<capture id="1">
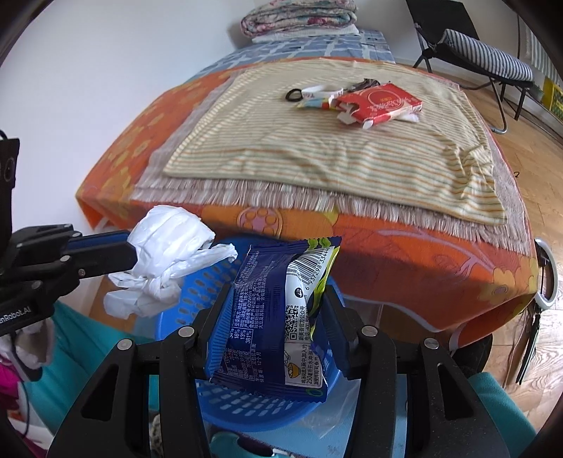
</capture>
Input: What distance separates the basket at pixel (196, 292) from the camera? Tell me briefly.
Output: Roughly 31.9 cm.
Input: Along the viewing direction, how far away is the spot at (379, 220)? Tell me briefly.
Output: Somewhere near 20.1 cm.
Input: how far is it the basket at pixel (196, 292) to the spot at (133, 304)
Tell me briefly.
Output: Approximately 20.1 cm.
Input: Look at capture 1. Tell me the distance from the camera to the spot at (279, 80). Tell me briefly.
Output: Roughly 40.0 cm.
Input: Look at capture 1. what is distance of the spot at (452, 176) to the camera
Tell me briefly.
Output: It's about 19.5 cm away.
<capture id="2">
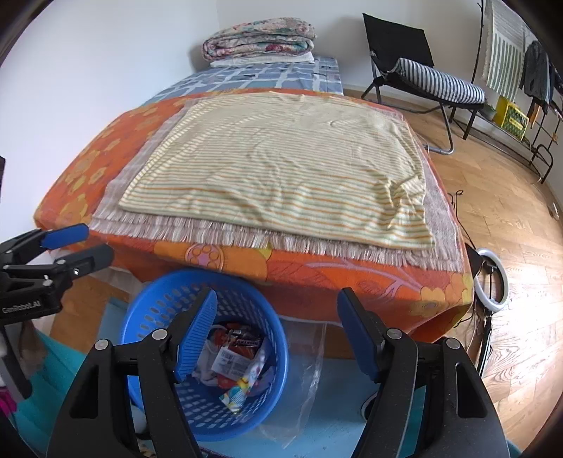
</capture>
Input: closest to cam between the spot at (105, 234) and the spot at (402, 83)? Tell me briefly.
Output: The spot at (105, 234) is the nearer one.
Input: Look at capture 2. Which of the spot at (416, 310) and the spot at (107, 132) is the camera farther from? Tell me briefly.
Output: The farther one is the spot at (107, 132).
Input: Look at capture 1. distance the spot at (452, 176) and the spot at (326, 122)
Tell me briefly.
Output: About 19.2 cm.
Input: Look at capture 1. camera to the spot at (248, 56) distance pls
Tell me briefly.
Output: 78.8 cm or so.
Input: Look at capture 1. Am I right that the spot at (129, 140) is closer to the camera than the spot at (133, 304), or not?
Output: Nope
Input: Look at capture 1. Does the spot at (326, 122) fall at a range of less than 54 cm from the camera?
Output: Yep
